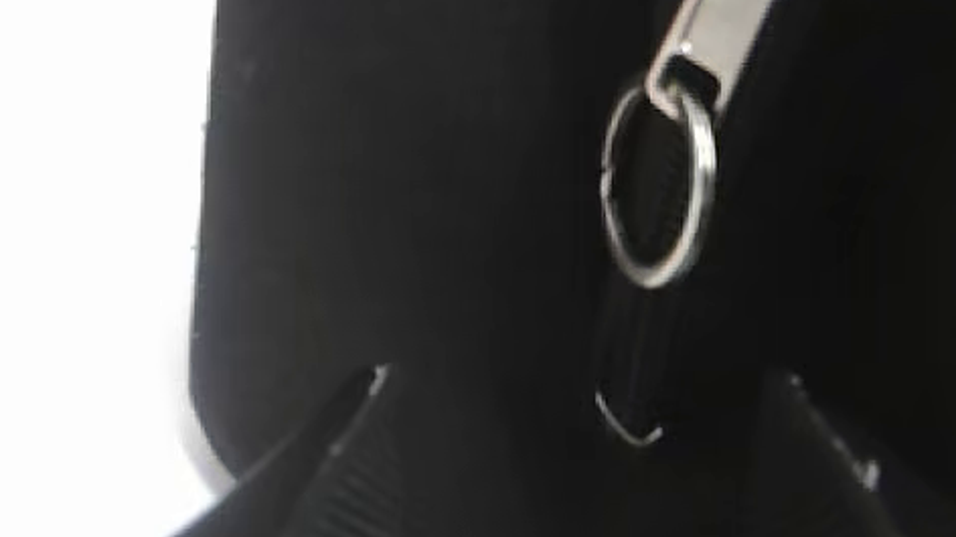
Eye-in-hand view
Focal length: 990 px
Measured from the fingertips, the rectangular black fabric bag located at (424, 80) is 5.3 centimetres away.
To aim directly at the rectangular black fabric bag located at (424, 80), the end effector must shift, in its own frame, up.
